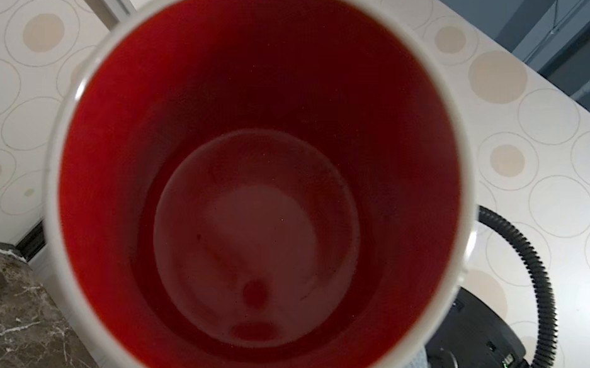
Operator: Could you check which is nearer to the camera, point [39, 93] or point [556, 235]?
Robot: point [39, 93]
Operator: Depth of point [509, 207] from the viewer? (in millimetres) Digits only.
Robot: 801
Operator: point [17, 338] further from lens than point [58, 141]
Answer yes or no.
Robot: Yes.
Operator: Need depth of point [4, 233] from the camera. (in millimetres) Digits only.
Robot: 753
